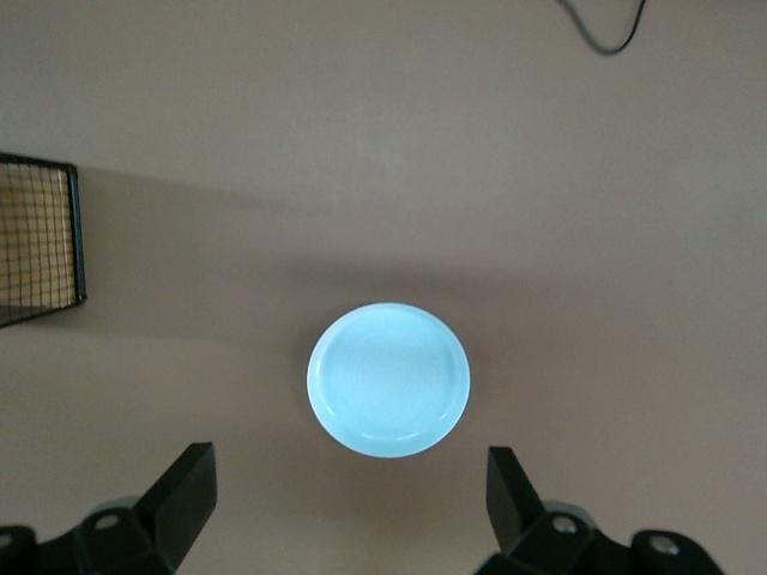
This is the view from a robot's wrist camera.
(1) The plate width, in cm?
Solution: 18.4
